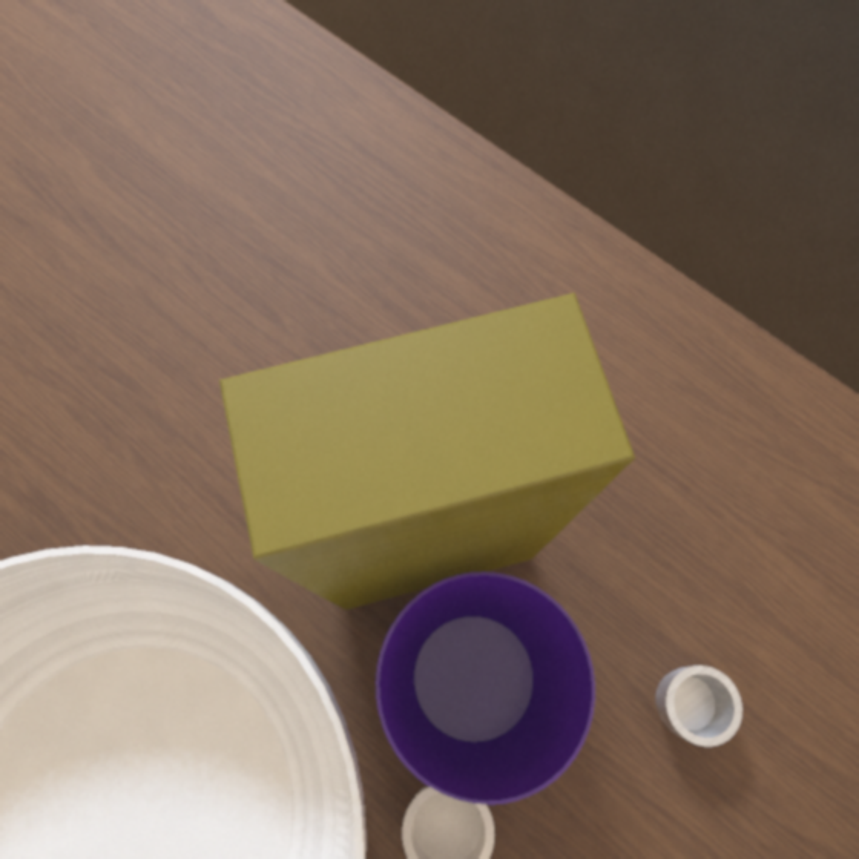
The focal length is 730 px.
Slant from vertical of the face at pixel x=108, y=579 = 24 degrees
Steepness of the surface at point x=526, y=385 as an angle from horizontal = 0 degrees
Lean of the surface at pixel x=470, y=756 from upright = 16 degrees
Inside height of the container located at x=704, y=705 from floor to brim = 0.022 m
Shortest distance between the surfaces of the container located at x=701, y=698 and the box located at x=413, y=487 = 0.090 m
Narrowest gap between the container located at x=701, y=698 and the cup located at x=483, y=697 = 0.054 m
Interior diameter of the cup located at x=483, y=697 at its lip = 0.088 m
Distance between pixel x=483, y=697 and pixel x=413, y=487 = 0.225 m
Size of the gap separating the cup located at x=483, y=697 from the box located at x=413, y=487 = 0.006 m
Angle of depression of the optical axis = 73 degrees
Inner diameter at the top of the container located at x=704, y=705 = 0.030 m
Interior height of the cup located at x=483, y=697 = 0.089 m
